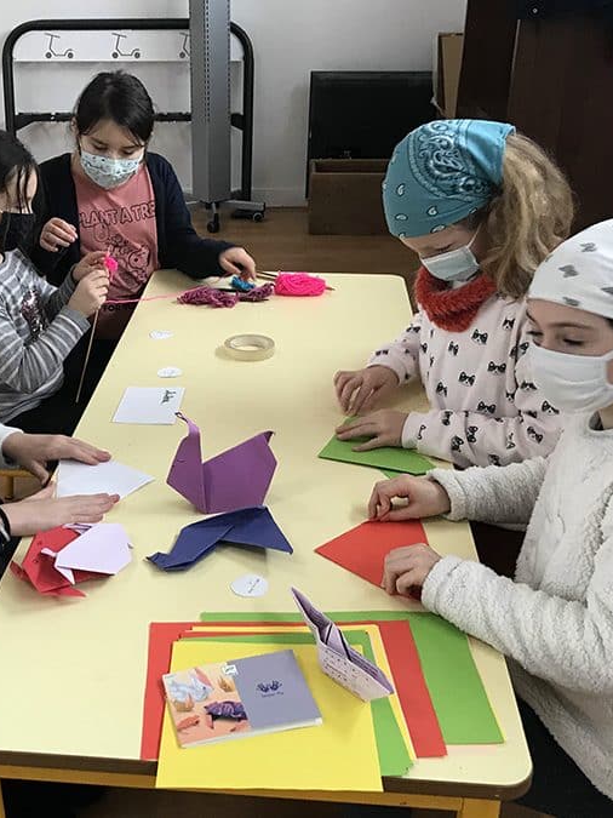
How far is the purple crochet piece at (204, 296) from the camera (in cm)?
211.9
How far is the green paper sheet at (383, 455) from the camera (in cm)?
146.4
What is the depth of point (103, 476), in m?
1.42
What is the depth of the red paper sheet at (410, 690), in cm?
100.7
